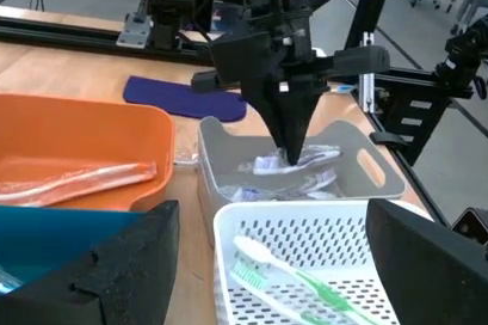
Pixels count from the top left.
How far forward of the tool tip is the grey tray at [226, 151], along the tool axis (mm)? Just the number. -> 322
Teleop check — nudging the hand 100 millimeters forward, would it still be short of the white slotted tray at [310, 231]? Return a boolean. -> true
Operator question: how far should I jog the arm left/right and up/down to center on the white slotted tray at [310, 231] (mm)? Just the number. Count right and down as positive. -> [52, 123]
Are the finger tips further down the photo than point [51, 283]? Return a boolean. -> false
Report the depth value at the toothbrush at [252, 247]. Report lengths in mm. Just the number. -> 305
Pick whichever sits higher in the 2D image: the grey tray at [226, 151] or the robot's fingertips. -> the grey tray at [226, 151]
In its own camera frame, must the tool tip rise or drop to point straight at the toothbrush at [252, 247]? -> down
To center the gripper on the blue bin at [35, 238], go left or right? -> left
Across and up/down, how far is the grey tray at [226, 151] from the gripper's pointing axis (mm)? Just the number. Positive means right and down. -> [-23, 104]
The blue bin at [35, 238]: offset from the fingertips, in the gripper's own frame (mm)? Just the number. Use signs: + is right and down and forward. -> [-171, 119, 166]
